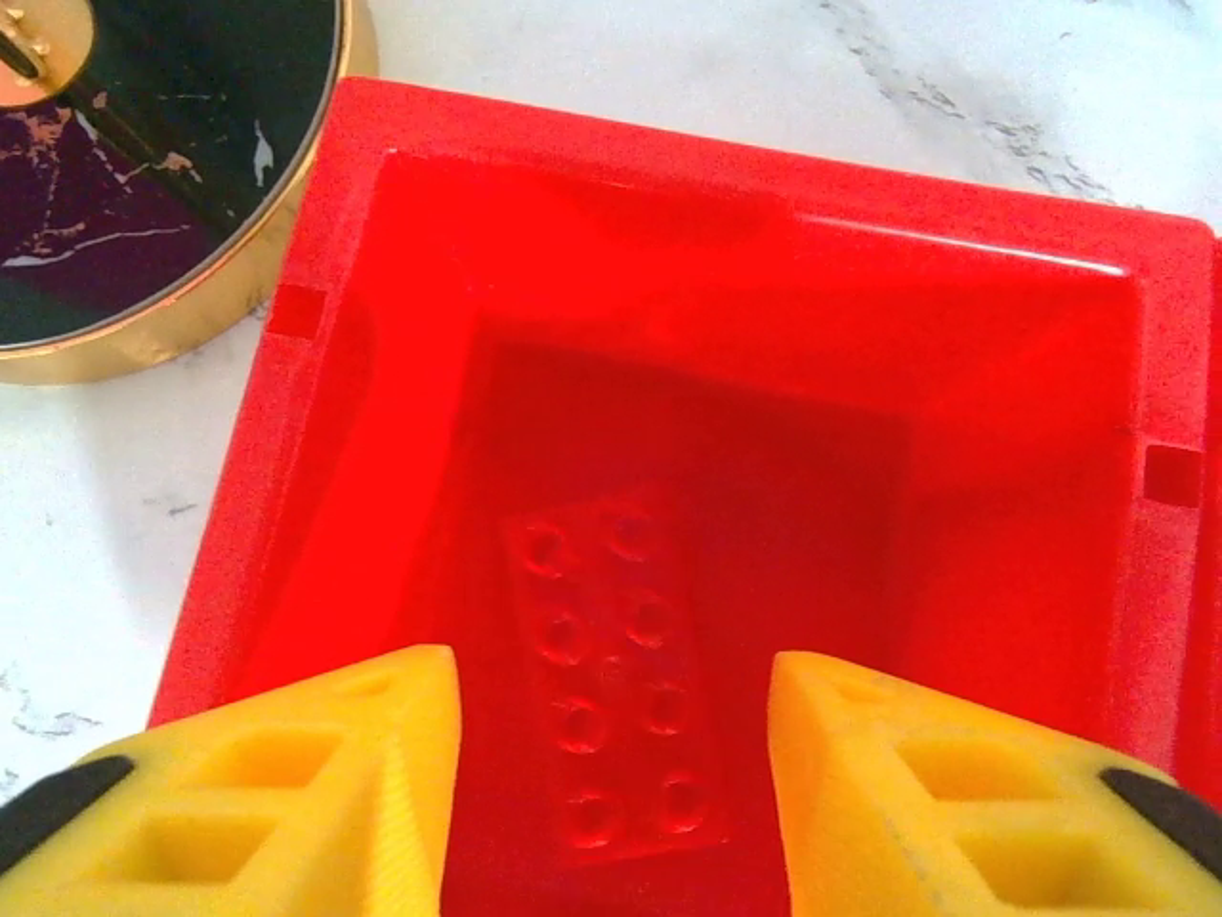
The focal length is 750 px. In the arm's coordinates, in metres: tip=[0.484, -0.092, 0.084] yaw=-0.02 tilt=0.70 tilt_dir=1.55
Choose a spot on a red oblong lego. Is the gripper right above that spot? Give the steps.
Red oblong lego: at (602, 574)
Going straight down, the gripper lands at: (614, 650)
Error right in the picture ≈ -0.002 m
Error up in the picture ≈ 0.016 m
Picture right, in the arm's axes = (cos(yaw), sin(yaw)) = (cos(-0.02), sin(-0.02)) = (1.000, -0.020)
Picture up, in the arm's axes = (-sin(yaw), cos(yaw)) = (0.020, 1.000)
Move = error right × picture right + error up × picture up = -0.002 × (1.000, -0.020) + 0.016 × (0.020, 1.000) = (-0.002, 0.016) m
Target = tip + move = (0.484, -0.092) + (-0.002, 0.016) = (0.482, -0.076) m
Length of the move = √((-0.002)² + 0.016²) = 0.016 m
Lined up (within 0.02 m)? 0.016 < 0.02, so yes
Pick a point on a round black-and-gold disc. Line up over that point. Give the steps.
Round black-and-gold disc: at (134, 155)
Going straight down, the gripper lands at: (614, 650)
Error right in the picture ≈ -0.109 m
Error up in the picture ≈ 0.107 m
Picture right, in the arm's axes = (cos(yaw), sin(yaw)) = (cos(-0.02), sin(-0.02)) = (1.000, -0.020)
Picture up, in the arm's axes = (-sin(yaw), cos(yaw)) = (0.020, 1.000)
Move = error right × picture right + error up × picture up = -0.109 × (1.000, -0.020) + 0.107 × (0.020, 1.000) = (-0.107, 0.109) m
Target = tip + move = (0.484, -0.092) + (-0.107, 0.109) = (0.377, 0.017) m
Length of the move = √((-0.107)² + 0.109²) = 0.153 m
Lined up before the move (within 0.02 m)? 0.153 ≥ 0.02, so no
